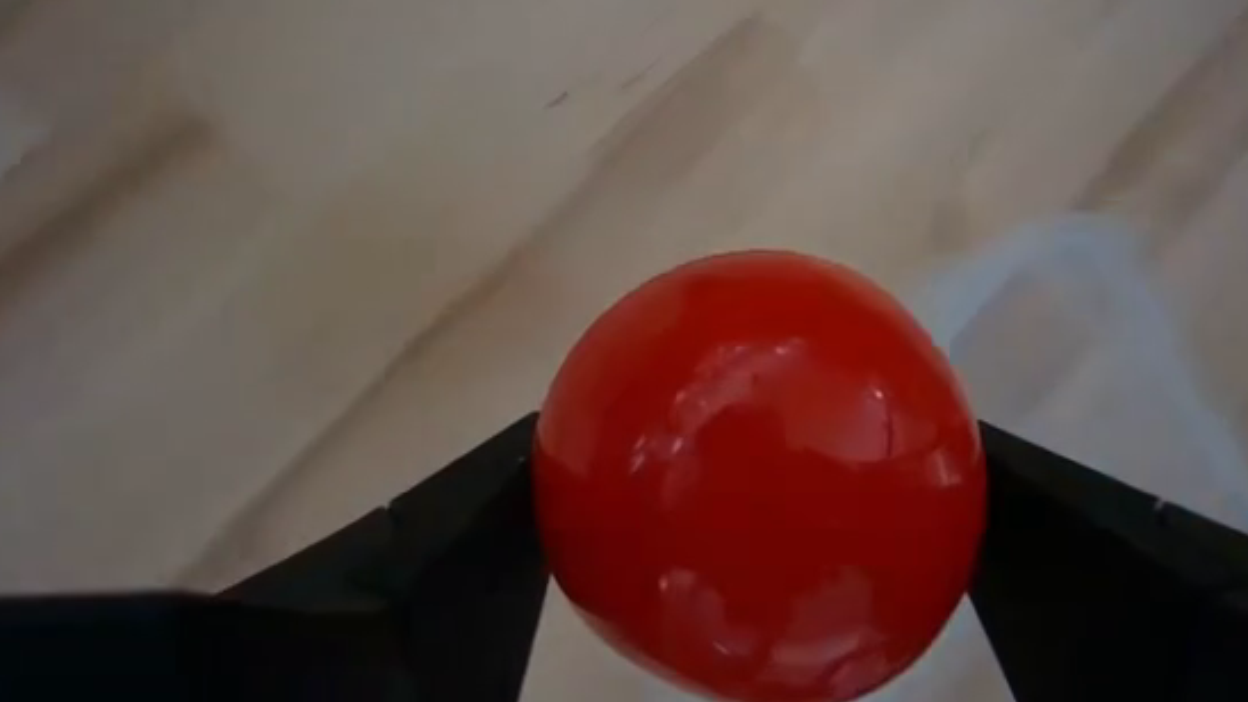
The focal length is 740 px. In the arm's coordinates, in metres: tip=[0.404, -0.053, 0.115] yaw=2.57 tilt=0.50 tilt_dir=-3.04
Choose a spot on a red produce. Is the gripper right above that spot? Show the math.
Red produce: pixel (759, 475)
Where the gripper would land: (749, 456)
Offset right in the image ≈ -0.017 m
Offset up in the image ≈ 0.006 m (measured parallel to the ground, though from here the point appears below the landing spot)
Image right, in the arm's axes = (cos(yaw), sin(yaw)) = (cos(2.57), sin(2.57)) = (-0.841, 0.541)
Image up, in the arm's axes = (-sin(yaw), cos(yaw)) = (-0.541, -0.841)
Move = offset right × image right + offset up × image up = -0.017 × (-0.841, 0.541) + 0.006 × (-0.541, -0.841) = (0.011, -0.014) m
Target = tip + move = (0.404, -0.053) + (0.011, -0.014) = (0.415, -0.067) m
Distance to move = √(0.011² + (-0.014)²) = 0.018 m
Lined up (within 0.02 m)? 0.018 < 0.02, so yes
